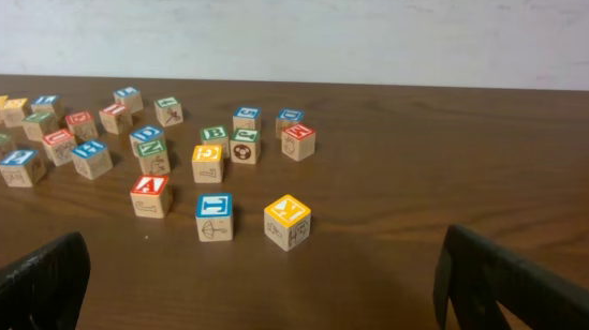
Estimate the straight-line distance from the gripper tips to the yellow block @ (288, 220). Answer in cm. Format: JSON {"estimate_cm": 20.3}
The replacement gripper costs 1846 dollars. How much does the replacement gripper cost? The replacement gripper costs 1846 dollars.
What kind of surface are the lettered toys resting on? A brown wooden tabletop
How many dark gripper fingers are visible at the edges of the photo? There are two dark gripper fingers.
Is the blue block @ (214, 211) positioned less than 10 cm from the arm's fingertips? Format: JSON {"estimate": false}
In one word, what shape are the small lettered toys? Cube
